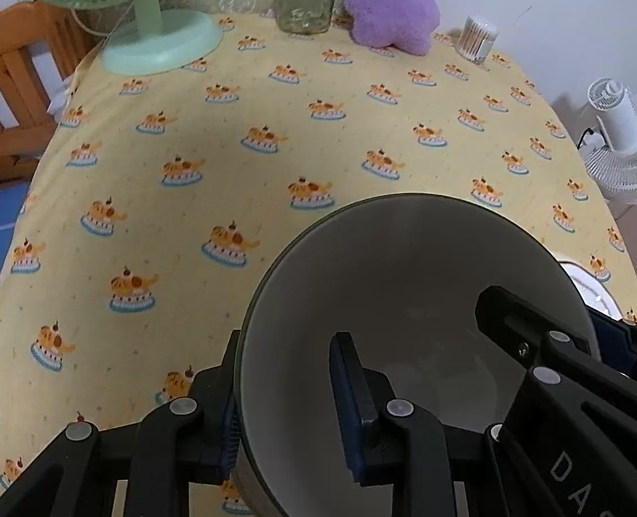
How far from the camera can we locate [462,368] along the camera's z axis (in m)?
0.139

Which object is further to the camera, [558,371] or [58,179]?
[58,179]

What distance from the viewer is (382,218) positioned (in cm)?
12.1

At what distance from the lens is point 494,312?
116 millimetres

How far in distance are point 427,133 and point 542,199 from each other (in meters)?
0.157

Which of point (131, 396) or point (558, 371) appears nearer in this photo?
point (558, 371)

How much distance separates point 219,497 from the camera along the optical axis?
0.588ft

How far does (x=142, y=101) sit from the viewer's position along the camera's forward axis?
0.321 meters

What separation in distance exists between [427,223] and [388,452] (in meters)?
0.082

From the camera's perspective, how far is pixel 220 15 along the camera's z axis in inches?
16.83

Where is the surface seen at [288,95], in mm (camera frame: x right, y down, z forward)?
(-30, -177, 350)

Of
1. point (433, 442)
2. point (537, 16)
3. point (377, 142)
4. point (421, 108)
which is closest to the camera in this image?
point (433, 442)

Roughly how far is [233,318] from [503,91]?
49.8 centimetres

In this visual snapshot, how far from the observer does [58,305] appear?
214mm

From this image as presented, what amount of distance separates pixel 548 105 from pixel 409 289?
540 millimetres

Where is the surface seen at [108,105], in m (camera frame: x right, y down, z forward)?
(-0.232, -0.172, 0.312)

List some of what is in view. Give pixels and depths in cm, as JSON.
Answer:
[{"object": "grey round bowl", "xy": [398, 268], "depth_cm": 13.3}]

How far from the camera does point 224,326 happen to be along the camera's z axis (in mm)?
232
